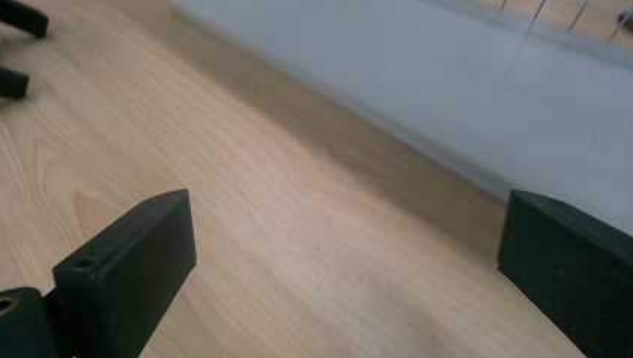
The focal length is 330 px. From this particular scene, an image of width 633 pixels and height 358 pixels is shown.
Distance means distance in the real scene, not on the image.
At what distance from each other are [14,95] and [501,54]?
36.4 centimetres

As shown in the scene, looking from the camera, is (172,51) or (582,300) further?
(172,51)

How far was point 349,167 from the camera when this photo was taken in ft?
0.648

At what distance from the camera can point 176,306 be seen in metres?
0.157

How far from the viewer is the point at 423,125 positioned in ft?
0.635

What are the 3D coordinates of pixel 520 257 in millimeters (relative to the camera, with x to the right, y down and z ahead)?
(53, 21, 85)

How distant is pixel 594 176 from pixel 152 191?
9.52 inches

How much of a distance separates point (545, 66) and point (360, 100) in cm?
12.3

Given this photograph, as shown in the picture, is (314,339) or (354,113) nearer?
(314,339)

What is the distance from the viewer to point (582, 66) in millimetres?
210

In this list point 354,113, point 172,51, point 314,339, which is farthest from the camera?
point 172,51

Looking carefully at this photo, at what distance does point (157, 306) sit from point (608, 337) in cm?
9.5

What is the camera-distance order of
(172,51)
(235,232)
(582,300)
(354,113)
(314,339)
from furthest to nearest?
(172,51) > (354,113) > (235,232) > (314,339) > (582,300)

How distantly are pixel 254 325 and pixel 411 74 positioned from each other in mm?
181

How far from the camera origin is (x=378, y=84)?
21.8cm

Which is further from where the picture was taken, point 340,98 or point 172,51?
point 172,51

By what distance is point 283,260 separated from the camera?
0.546 feet

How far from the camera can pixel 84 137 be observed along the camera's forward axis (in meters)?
0.232

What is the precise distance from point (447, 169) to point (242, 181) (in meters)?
0.121

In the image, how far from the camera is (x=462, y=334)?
14.0 cm

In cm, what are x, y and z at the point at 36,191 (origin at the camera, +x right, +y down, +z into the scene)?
(-17.7, 0.8, 20.6)

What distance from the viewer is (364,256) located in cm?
16.4

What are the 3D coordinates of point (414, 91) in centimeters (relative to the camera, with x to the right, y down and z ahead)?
(6.3, -5.7, 21.1)
